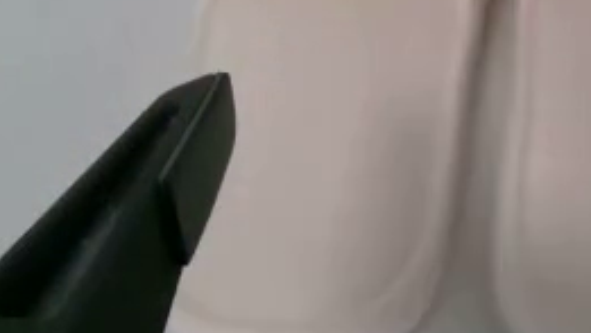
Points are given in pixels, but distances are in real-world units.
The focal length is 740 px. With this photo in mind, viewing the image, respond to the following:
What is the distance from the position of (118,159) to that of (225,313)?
7.3 centimetres

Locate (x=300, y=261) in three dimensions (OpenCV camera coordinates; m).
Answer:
(0.002, 0.021, 0.169)

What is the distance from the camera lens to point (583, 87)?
6.68 inches

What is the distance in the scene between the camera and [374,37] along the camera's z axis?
7.36 inches

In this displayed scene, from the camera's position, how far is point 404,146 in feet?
0.577

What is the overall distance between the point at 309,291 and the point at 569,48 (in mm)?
86

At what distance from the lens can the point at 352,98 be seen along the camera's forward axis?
7.18 inches

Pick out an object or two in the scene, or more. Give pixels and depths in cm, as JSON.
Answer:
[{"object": "cream slippers", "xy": [354, 182], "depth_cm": 17.4}]

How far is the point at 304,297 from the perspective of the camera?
0.165 m

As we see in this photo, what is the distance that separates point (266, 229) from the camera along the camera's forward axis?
0.570 feet

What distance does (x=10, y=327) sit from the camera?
7.9 cm

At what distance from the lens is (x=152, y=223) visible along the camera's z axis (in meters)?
0.098

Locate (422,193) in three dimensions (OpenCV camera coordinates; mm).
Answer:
(30, 6, 172)
